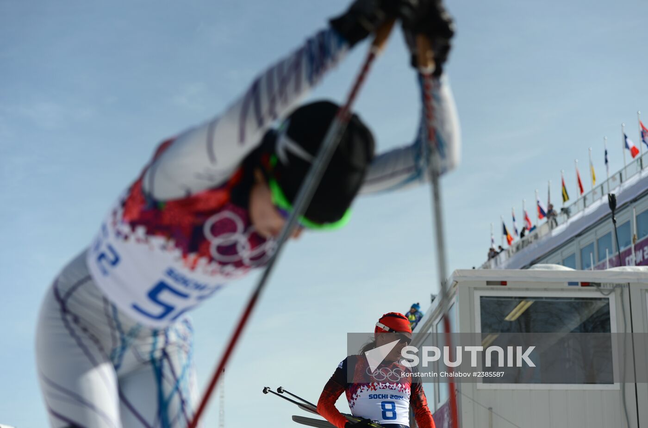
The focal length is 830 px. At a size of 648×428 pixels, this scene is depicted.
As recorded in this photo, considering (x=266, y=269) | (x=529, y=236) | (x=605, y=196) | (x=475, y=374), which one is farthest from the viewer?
(x=529, y=236)

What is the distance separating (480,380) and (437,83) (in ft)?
24.7

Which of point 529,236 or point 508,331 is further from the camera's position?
point 529,236

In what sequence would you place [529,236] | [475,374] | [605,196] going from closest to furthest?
[475,374] → [605,196] → [529,236]

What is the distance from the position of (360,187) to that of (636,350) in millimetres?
8149

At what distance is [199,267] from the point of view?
108 inches

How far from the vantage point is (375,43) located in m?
2.26

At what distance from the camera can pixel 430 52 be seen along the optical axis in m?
2.37

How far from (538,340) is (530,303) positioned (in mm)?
446

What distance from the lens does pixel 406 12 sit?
2215 millimetres

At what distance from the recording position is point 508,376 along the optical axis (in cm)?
966

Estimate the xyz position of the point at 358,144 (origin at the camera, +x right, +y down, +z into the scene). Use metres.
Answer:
(0.11, -0.22, 2.58)

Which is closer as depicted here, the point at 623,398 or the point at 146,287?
the point at 146,287

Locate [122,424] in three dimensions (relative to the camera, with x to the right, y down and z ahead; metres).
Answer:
(-0.74, 0.78, 3.06)

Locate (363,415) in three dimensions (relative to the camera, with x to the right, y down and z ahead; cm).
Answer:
(31, 160, 659)

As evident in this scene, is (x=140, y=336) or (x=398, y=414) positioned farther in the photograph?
(x=398, y=414)

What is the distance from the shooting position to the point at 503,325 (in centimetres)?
966

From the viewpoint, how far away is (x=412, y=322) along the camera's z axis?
1212cm

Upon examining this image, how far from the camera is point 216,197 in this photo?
260 centimetres

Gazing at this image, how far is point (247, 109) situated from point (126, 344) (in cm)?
116

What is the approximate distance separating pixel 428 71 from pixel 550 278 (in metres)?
7.79

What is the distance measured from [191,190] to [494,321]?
7.54m

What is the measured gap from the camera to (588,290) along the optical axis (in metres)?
9.79
